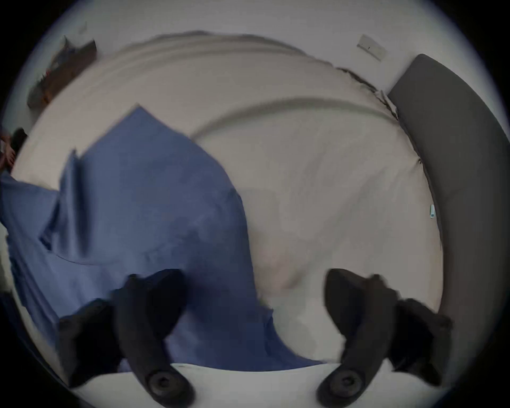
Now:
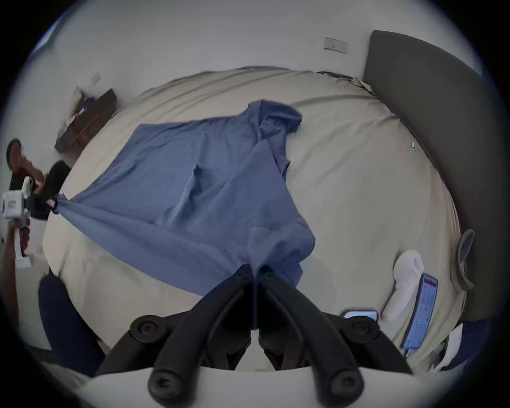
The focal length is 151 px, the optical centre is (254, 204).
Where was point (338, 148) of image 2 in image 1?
[365, 232]
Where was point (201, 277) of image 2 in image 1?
out of view
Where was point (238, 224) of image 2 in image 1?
out of view
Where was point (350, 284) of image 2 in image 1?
out of view
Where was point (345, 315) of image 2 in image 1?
out of view
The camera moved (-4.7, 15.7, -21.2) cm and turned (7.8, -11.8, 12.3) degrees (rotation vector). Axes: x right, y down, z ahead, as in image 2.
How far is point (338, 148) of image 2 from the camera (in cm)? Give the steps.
Match in image 1: (365, 232)
Lens distortion: too large to triangulate
Depth by eye ≈ 32.1 cm
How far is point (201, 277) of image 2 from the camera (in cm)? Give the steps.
Match in image 1: out of view, so can't triangulate
Depth by eye ≈ 20.3 cm
